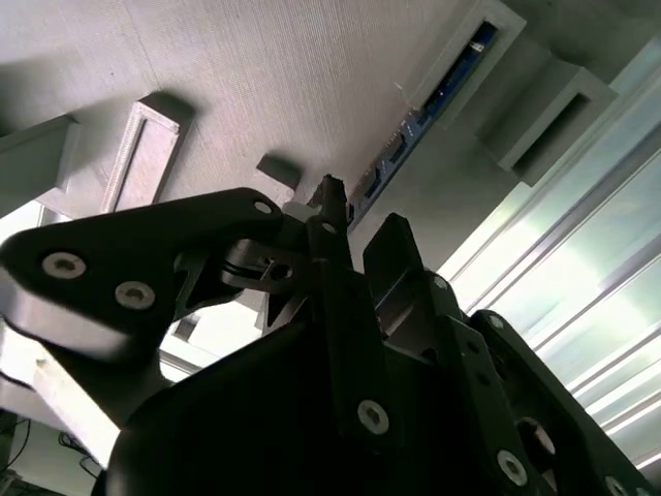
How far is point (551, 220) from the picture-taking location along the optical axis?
17.1cm

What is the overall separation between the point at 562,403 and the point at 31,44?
0.20 metres

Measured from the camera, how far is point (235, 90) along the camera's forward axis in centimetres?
14.8

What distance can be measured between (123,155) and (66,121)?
0.095 ft

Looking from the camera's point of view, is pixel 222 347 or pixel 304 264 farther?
pixel 222 347

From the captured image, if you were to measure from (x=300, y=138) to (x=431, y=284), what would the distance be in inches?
2.98

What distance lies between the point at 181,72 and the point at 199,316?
0.12m

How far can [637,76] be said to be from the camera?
14.0cm

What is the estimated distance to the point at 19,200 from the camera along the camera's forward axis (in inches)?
6.01

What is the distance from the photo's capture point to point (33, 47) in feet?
0.48

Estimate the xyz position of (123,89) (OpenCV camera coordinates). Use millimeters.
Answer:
(-77, -58, 151)

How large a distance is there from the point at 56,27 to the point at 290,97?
0.278 ft

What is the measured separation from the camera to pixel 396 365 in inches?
3.32

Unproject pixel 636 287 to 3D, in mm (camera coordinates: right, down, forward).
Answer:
(141, 19, 185)

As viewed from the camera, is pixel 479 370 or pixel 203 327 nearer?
pixel 479 370

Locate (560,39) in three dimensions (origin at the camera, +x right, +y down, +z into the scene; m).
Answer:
(0.075, -0.067, 0.132)

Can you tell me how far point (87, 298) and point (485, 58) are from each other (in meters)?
0.12

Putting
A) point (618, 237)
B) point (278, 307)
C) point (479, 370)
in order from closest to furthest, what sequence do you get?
point (479, 370), point (278, 307), point (618, 237)

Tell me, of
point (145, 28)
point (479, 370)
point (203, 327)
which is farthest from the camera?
point (203, 327)

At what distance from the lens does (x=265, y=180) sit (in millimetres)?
154

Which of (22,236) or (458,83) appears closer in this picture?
(22,236)

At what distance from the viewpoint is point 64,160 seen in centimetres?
16.6

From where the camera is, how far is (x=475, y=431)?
7.0 cm
